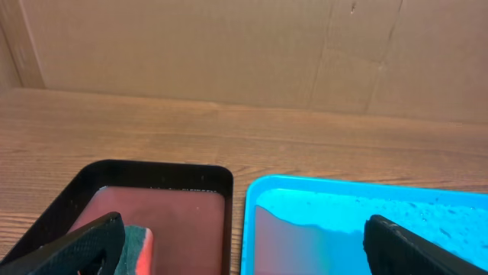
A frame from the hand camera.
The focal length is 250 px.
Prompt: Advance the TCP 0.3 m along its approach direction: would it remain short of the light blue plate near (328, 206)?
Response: Nope

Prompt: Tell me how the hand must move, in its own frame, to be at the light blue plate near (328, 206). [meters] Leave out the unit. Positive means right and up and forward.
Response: [+0.114, -0.160, +0.191]

